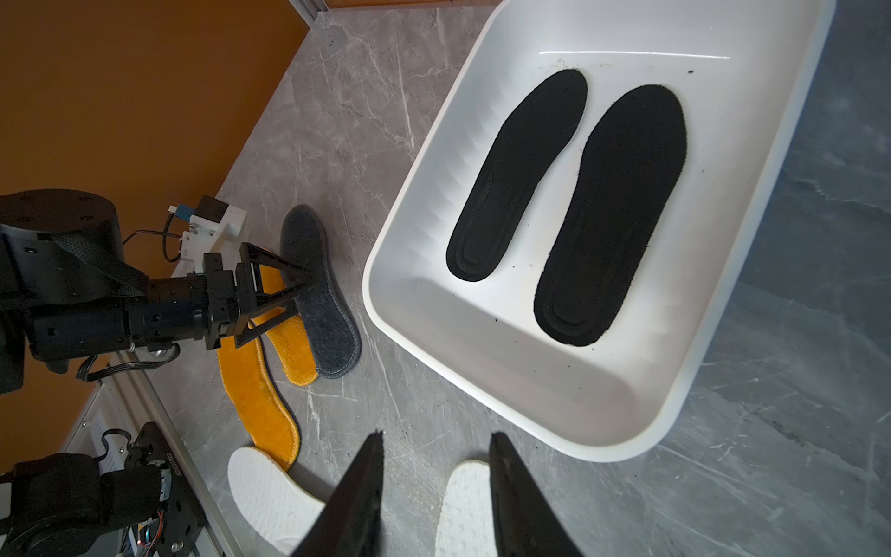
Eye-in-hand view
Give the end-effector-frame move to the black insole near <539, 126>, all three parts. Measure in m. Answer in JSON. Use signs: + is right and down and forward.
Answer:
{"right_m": 0.105, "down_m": -0.070, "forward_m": 0.293}
